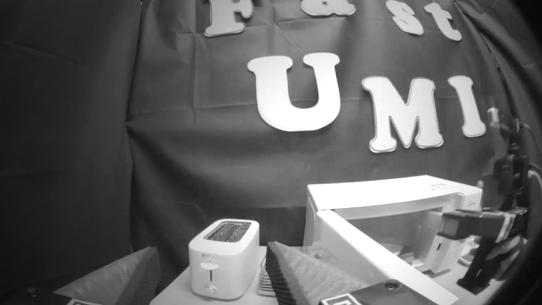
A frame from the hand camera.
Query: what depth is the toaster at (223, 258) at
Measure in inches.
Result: Approx. 16.6 in.
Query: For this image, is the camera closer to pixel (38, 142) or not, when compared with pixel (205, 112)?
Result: Yes.
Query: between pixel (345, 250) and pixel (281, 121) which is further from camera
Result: Pixel (281, 121).
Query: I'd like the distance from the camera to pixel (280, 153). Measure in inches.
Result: Approx. 31.7 in.
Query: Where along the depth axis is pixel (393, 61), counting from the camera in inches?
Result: Approx. 32.5 in.
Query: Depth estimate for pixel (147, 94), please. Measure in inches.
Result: Approx. 31.8 in.
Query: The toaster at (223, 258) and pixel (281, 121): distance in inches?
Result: Approx. 21.6 in.
